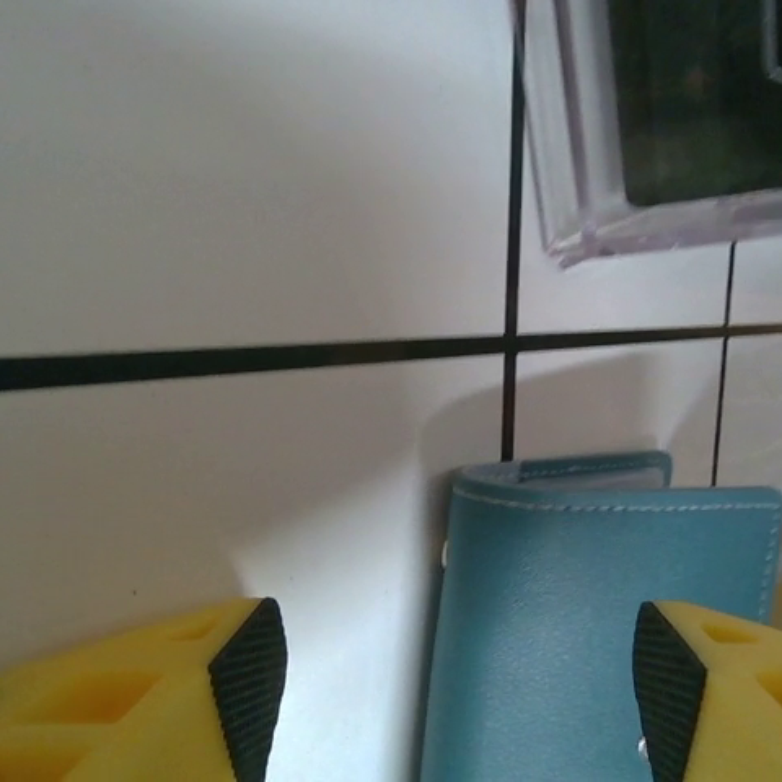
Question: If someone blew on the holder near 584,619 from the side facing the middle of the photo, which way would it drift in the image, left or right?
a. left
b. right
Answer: b

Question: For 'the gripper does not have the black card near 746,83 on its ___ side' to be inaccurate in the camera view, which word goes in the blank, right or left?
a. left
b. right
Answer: b

